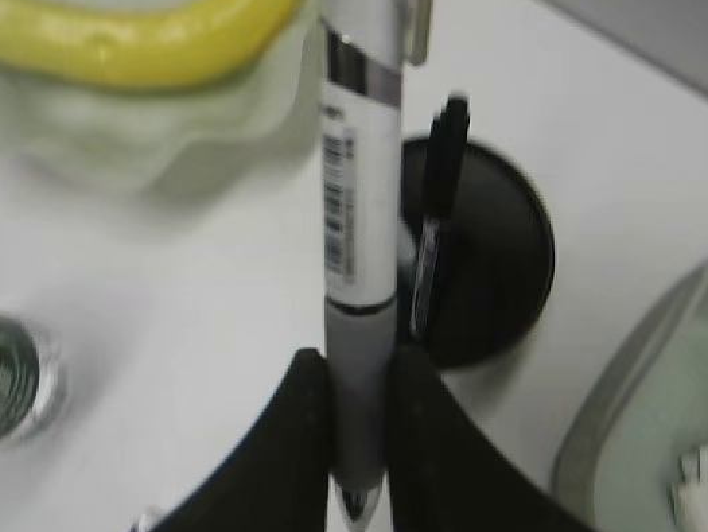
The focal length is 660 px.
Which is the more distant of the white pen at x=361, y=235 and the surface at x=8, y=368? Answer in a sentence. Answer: Of the white pen at x=361, y=235 and the surface at x=8, y=368, the more distant from the viewpoint is the surface at x=8, y=368.
